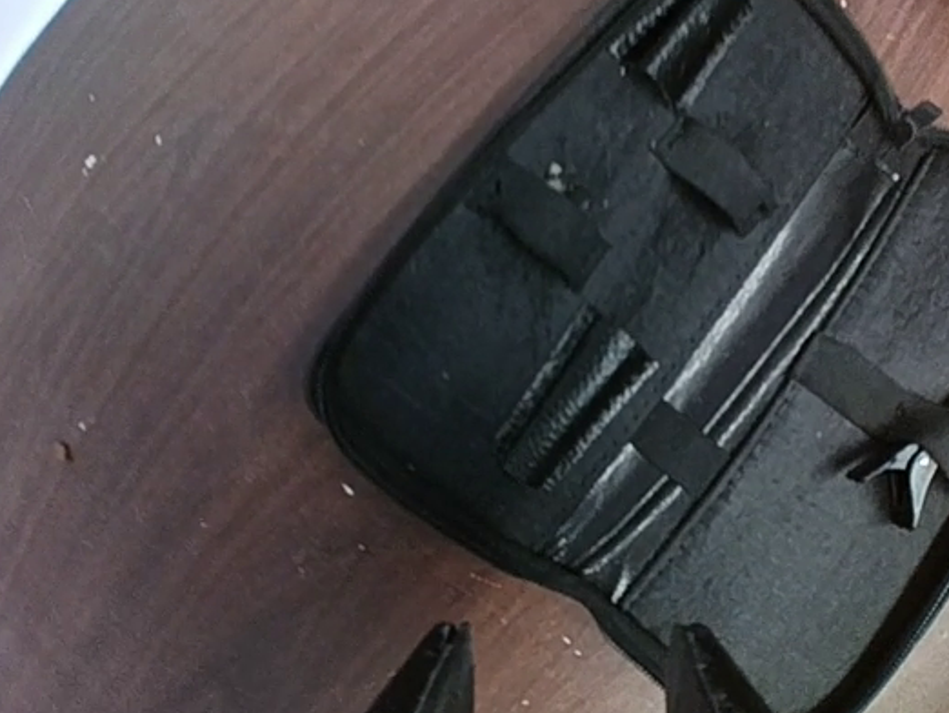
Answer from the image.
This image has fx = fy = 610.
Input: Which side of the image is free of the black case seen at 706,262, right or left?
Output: Left.
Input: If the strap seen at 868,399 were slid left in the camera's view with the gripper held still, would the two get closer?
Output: Yes.
